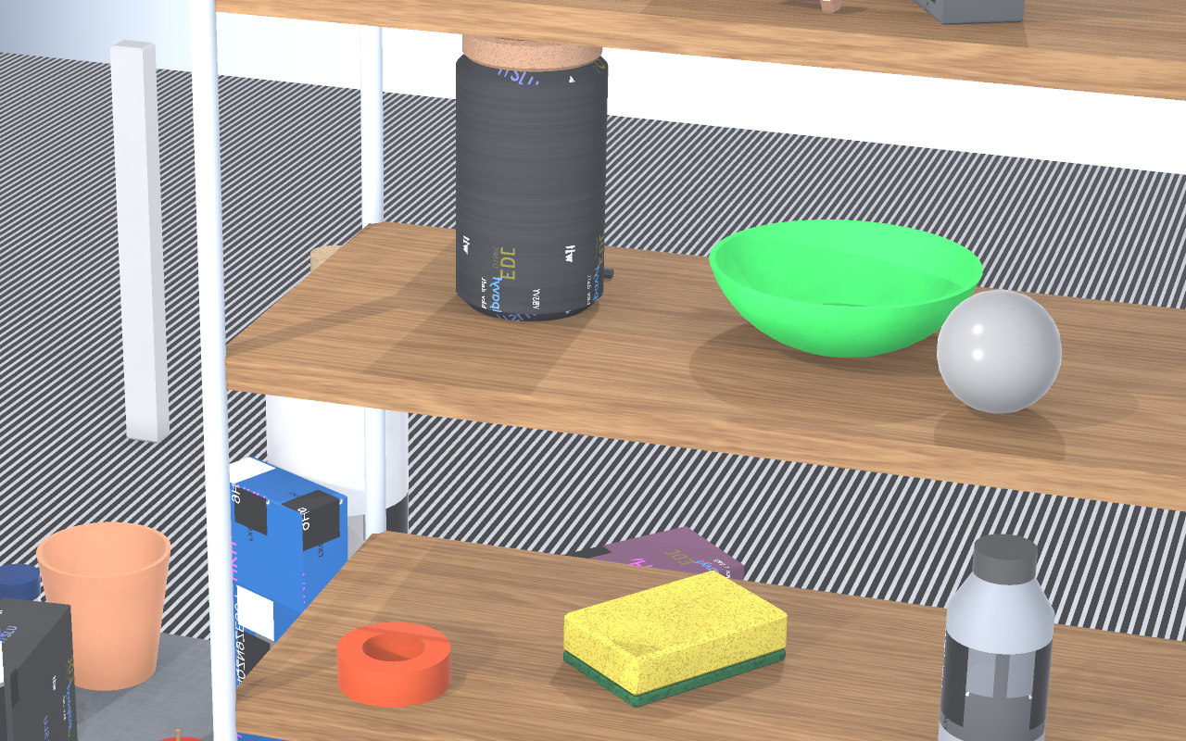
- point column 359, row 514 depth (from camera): 5.8 ft
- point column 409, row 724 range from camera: 4.6 ft
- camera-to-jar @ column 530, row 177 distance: 4.6 ft
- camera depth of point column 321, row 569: 5.7 ft
